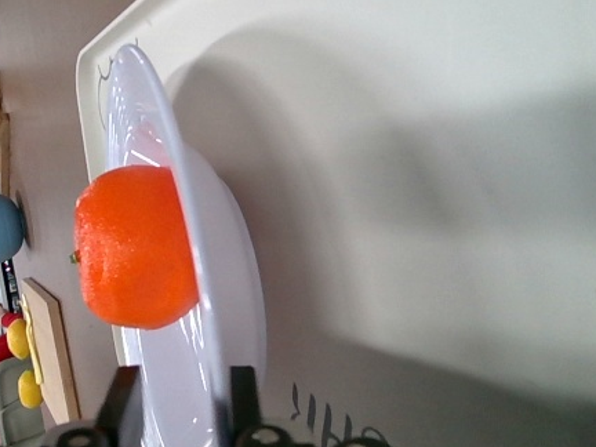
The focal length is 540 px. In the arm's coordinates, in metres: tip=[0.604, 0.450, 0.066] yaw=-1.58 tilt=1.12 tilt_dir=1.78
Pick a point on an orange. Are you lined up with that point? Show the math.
Orange: pixel (137, 249)
Spot straight below the gripper: (339, 342)
Offset right in the picture: about -0.051 m
Offset up in the picture: about 0.028 m
Picture right, in the arm's axes = (cos(yaw), sin(yaw)) = (cos(-1.58), sin(-1.58)) = (-0.009, -1.000)
Picture up, in the arm's axes = (-sin(yaw), cos(yaw)) = (1.000, -0.009)
Move = offset right * picture right + offset up * picture up = -0.051 * (-0.009, -1.000) + 0.028 * (1.000, -0.009) = (0.028, 0.051) m
Goal = tip + move = (0.604, 0.450) + (0.028, 0.051) = (0.632, 0.501) m
Length of the move = sqrt(0.028^2 + 0.051^2) = 0.058 m
Lined up (within 0.02 m)? 0.058 >= 0.02, so no
